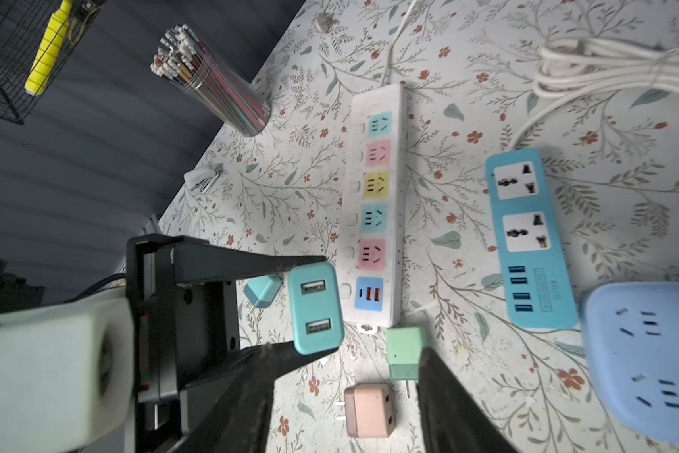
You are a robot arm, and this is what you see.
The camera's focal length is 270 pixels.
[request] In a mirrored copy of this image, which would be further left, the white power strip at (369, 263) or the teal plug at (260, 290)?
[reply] The white power strip
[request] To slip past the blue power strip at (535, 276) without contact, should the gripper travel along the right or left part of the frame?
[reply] Left
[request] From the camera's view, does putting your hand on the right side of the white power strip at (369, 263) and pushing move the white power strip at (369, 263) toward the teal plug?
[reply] Yes
